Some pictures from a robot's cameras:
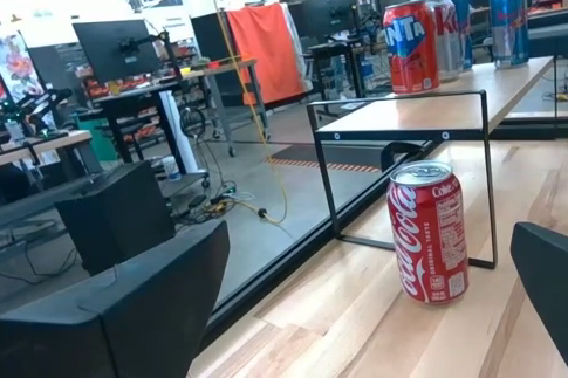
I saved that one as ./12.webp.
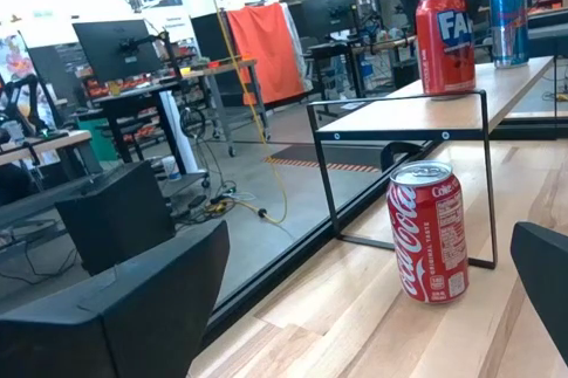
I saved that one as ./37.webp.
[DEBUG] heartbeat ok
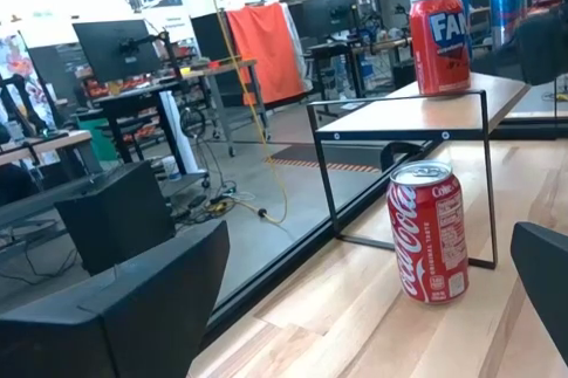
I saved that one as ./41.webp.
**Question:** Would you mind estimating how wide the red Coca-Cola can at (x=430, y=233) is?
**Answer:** Roughly 6.2 centimeters.

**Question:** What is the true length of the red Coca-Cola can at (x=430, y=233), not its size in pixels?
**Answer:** Roughly 13.0 centimeters.

